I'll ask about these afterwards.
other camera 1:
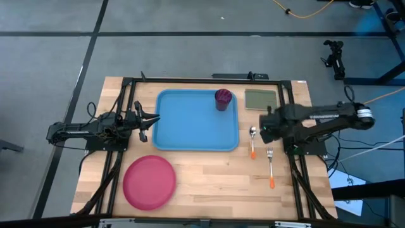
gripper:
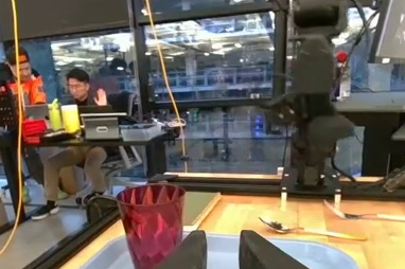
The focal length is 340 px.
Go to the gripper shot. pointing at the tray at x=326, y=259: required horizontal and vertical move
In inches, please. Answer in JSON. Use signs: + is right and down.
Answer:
{"right_in": 6.9, "down_in": 7.8}
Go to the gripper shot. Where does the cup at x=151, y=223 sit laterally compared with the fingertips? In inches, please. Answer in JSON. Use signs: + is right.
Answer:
{"right_in": -2.4}
